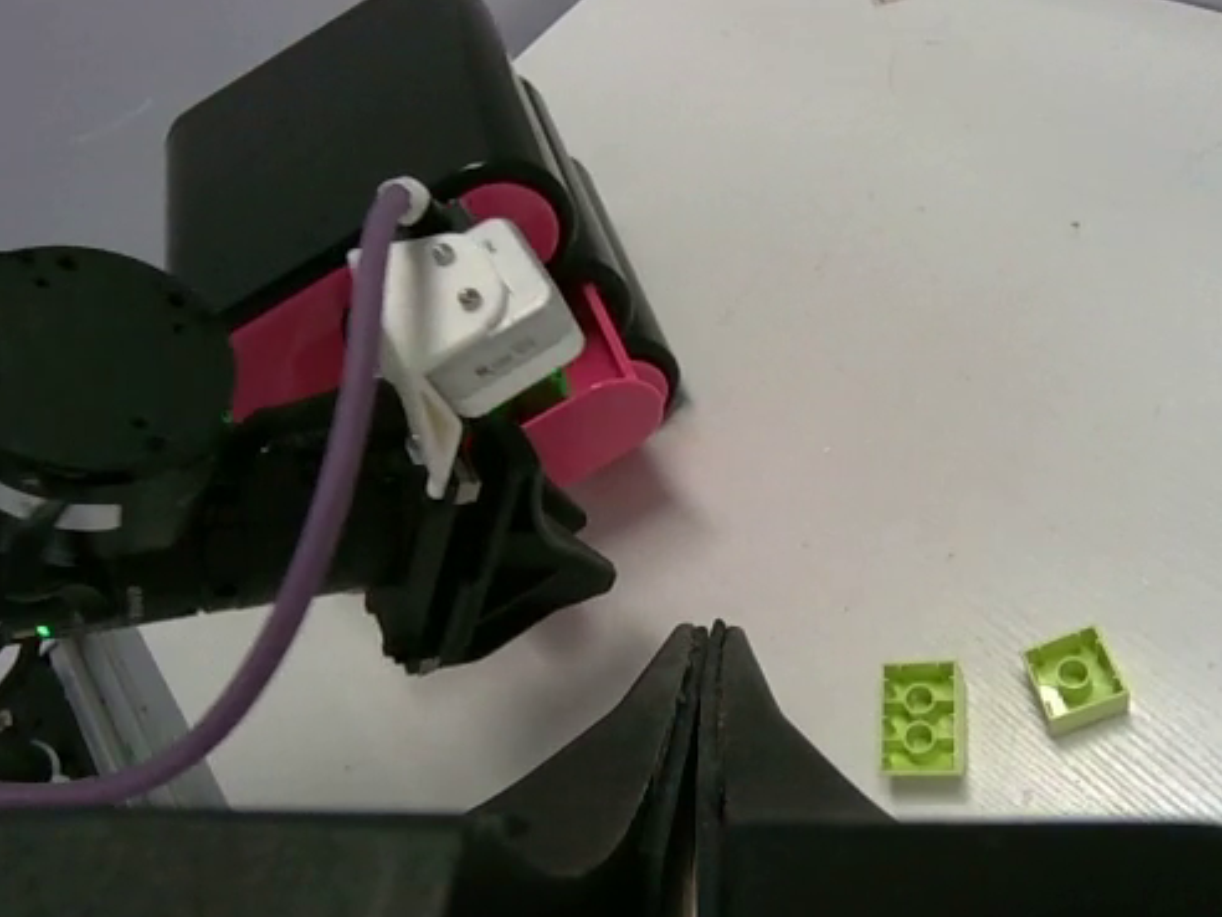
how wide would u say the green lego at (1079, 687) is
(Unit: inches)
Maybe 1.3 inches.
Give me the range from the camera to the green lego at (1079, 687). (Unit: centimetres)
I'd estimate 37.4 centimetres.
